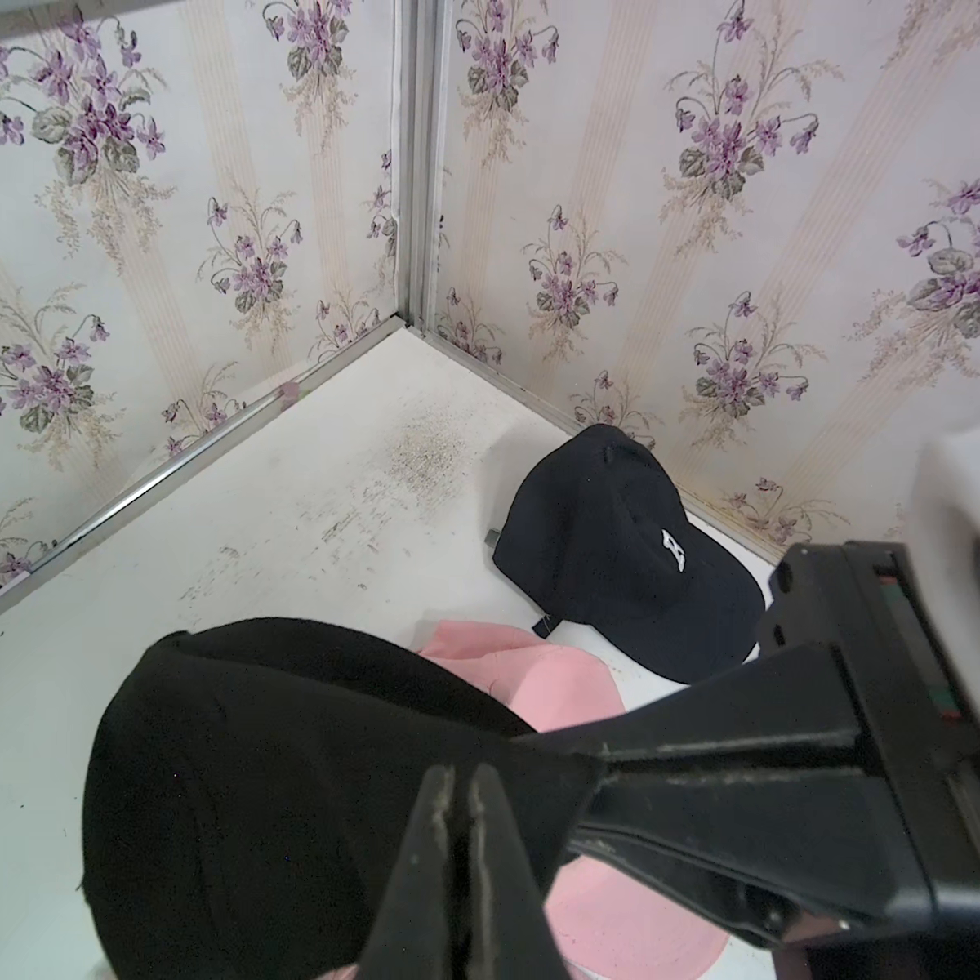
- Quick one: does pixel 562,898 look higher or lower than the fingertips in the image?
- lower
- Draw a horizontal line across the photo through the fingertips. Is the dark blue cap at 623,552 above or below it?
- above
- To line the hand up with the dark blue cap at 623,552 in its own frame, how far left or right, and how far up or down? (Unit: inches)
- right 5.4in; down 6.9in
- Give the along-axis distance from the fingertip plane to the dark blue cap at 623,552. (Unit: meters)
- around 0.334m
